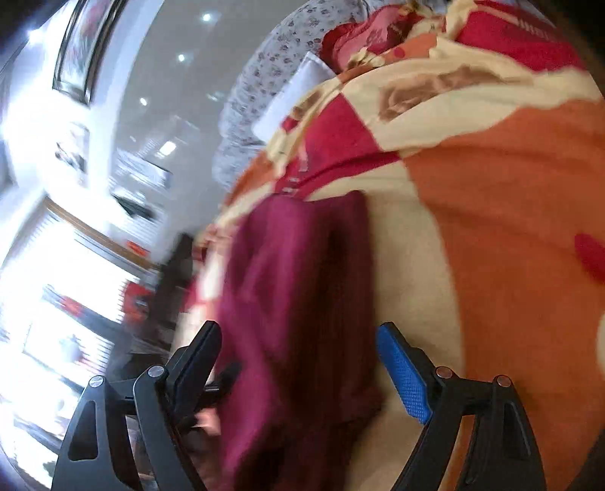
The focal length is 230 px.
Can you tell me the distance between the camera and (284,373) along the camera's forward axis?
115mm

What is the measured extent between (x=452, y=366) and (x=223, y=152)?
115.5cm

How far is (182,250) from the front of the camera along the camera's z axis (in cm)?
187.2

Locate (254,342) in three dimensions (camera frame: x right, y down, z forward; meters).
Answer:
(-0.026, 0.049, 0.133)

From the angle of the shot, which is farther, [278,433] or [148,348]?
[148,348]

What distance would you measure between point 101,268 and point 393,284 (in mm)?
3149

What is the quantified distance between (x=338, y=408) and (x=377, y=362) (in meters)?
0.04

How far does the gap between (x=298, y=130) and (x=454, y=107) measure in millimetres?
364

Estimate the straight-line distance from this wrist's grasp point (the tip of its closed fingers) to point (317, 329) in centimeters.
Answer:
1.1

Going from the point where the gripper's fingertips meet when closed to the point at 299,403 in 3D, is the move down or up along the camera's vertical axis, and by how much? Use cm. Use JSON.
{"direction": "down", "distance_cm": 4.2}

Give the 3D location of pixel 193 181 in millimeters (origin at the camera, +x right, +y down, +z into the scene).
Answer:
(-745, -563, 1473)

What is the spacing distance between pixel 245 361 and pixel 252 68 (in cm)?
99.9

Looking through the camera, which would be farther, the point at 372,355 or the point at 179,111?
the point at 179,111

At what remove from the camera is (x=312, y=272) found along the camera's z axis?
5.26 inches

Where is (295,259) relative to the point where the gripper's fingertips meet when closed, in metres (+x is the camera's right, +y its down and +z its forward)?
(-0.003, -0.037, 0.006)

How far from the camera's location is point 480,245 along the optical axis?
9.7 cm

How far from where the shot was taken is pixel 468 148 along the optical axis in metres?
0.11

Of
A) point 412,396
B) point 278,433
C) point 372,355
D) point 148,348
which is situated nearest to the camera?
point 412,396

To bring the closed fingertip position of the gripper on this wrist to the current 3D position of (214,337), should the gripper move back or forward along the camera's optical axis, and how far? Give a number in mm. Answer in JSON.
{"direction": "back", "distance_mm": 24}

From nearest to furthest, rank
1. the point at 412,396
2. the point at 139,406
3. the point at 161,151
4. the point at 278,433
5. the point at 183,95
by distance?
the point at 139,406 < the point at 412,396 < the point at 278,433 < the point at 183,95 < the point at 161,151

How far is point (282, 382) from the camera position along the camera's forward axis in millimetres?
112

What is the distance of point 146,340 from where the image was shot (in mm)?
2024

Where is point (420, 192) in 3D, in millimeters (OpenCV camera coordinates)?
(80, -45, 133)

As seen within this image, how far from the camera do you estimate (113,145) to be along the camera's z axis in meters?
1.19

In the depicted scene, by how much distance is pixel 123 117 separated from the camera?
1.03 meters

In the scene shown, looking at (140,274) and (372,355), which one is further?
(140,274)

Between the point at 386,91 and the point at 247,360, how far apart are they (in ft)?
1.19
